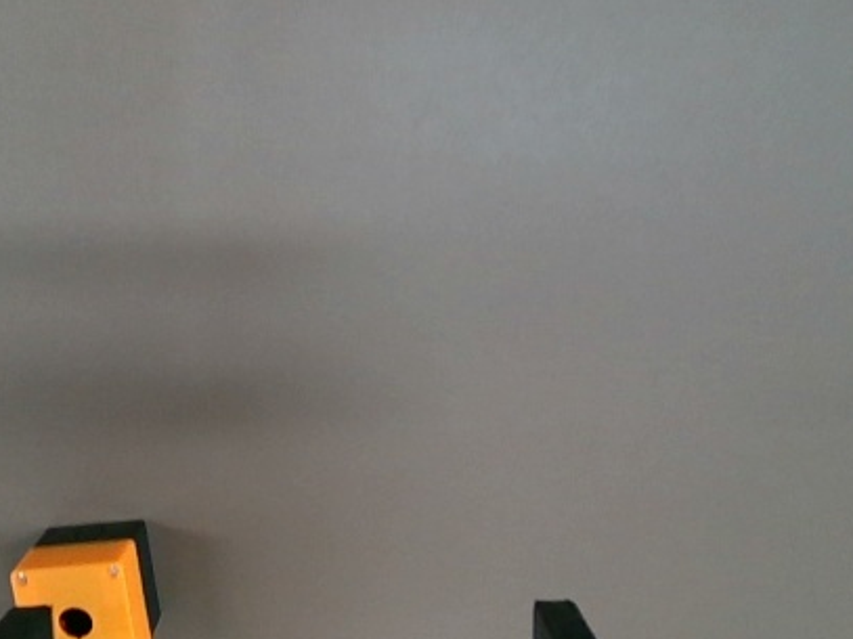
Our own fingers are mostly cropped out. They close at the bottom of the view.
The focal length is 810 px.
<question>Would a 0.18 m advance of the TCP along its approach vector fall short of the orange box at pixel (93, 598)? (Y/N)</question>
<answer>Y</answer>
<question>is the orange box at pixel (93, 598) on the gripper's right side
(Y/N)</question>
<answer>N</answer>
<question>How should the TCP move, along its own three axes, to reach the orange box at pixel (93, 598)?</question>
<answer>left by 0.147 m, then down by 0.154 m, then forward by 0.332 m</answer>
